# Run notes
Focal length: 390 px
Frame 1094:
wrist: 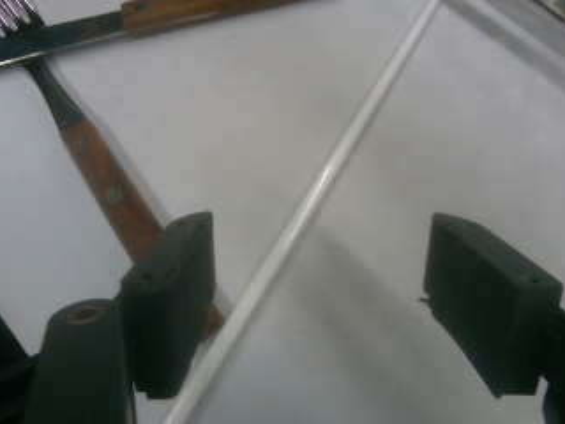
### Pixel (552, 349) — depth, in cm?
Roughly 6.5 cm.

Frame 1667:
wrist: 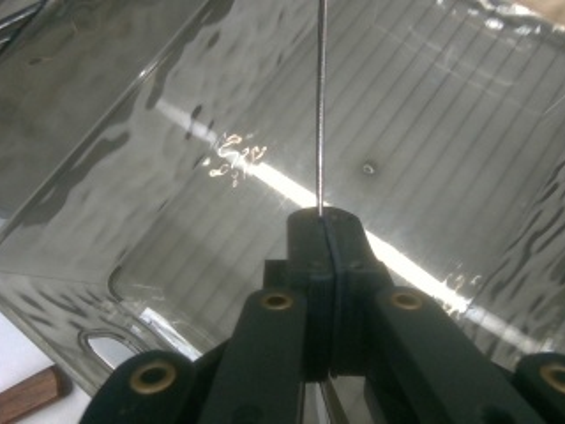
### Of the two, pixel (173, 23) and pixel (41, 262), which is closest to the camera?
Pixel (41, 262) is the nearer one.

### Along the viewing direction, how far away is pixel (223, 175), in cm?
Estimated at 20.3 cm.

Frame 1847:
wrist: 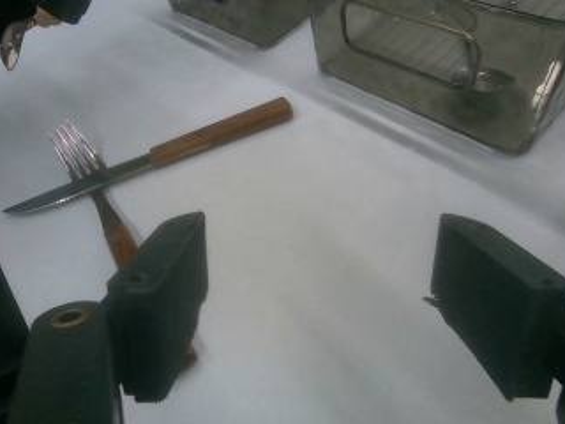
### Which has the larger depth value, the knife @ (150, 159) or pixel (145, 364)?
The knife @ (150, 159) is further.

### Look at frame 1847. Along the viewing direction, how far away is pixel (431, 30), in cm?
I'd say 19.0 cm.

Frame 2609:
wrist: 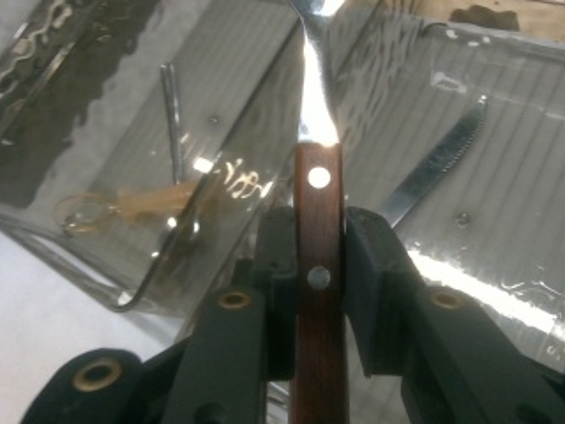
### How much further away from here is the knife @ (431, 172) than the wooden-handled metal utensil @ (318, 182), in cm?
Depth difference is 14.1 cm.

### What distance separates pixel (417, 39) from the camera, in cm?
Roughly 26.3 cm from the viewpoint.

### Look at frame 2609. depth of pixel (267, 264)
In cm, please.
Its depth is about 7.3 cm.

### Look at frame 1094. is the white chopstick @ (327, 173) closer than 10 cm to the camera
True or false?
False

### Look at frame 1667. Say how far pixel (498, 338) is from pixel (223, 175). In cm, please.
About 15.3 cm, straight-line.

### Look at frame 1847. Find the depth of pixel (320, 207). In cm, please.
I'd say 21.2 cm.

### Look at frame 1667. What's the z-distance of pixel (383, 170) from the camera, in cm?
That's 19.6 cm.

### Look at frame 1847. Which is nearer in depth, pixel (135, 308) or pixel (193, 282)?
Pretty sure it's pixel (135, 308).

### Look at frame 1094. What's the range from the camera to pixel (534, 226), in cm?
Estimated at 14.2 cm.

